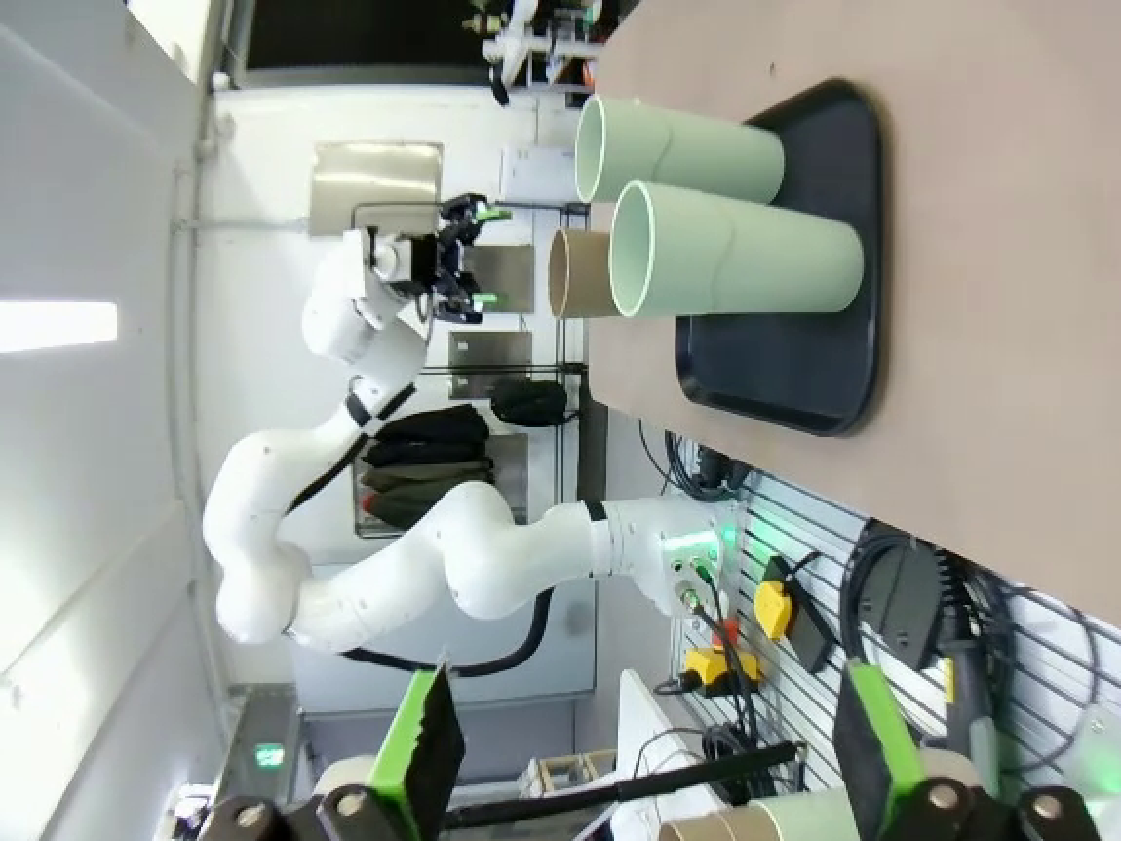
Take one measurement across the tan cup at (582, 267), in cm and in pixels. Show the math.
Actual size ~ 7.7 cm
Opposite edges: (582, 231), (582, 317)
Size in pixels = 317 - 231 = 86 px
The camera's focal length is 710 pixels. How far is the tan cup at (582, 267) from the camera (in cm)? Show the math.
Depth = focal length * actual size / size in pixels = 710 * 7.7 / 86 = 63.6 cm
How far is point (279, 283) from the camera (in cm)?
384.4
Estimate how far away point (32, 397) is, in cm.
193.2
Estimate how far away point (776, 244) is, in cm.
42.7
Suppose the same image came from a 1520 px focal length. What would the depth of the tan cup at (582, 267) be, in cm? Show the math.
Depth = focal length * actual size / size in pixels = 1520 * 7.7 / 86 = 136.1 cm
